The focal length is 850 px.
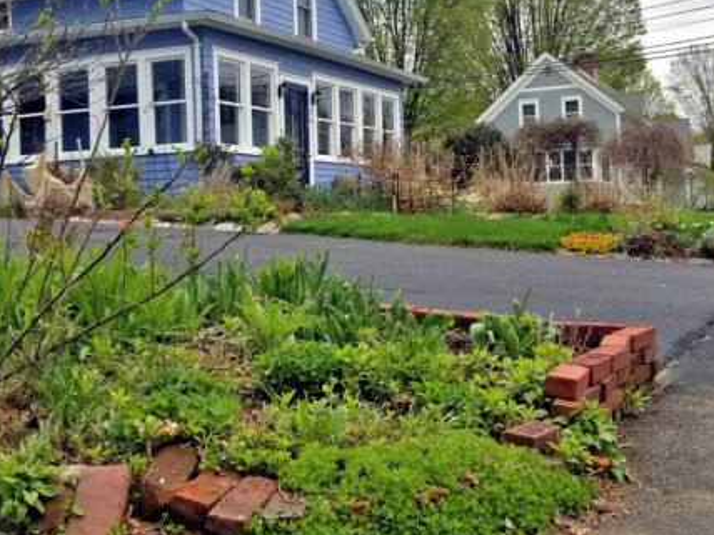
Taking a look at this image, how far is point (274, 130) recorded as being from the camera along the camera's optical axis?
1818 cm

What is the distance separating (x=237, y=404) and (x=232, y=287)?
5.05 ft

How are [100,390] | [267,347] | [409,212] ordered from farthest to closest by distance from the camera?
[409,212], [267,347], [100,390]

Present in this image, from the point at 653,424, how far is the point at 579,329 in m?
0.80

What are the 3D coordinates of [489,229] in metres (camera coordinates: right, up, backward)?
(1.99, 0.57, -12.67)

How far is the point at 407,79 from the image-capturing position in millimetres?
22503

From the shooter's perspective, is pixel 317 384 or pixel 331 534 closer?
pixel 331 534

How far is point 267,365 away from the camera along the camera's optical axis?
3682mm

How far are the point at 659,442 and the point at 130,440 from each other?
7.27 ft

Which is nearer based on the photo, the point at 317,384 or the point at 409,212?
the point at 317,384

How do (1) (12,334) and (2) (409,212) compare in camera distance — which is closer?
(1) (12,334)

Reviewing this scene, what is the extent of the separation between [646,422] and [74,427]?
2530 millimetres

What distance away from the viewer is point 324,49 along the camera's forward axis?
19.1 m

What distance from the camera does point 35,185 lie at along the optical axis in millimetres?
14329

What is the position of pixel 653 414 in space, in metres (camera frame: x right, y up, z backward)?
(1.47, -0.73, -4.15)

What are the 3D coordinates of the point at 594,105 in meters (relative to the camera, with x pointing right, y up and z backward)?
(9.81, 6.69, -34.13)

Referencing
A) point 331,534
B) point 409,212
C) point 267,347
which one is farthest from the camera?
point 409,212

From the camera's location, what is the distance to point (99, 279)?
161 inches

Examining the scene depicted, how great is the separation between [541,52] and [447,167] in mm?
24357

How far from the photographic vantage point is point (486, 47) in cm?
3764

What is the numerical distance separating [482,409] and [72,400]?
1.54 meters

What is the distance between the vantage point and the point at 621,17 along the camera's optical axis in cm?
3799

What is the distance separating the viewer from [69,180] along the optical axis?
14.7 meters
